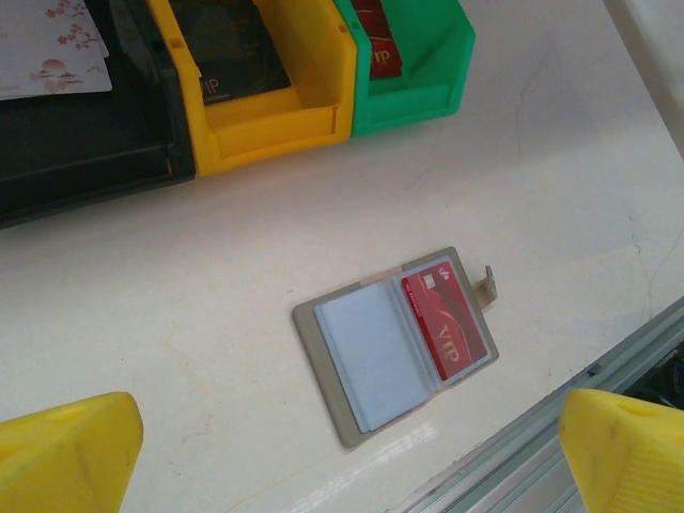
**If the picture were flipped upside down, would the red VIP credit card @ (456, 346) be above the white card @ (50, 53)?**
Yes.

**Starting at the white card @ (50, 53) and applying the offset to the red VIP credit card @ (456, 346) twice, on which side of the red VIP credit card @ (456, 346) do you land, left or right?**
Right.

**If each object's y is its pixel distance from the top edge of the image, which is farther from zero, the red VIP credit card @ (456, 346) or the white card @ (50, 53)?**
The red VIP credit card.

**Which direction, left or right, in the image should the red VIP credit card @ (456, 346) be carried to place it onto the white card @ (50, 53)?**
Left.

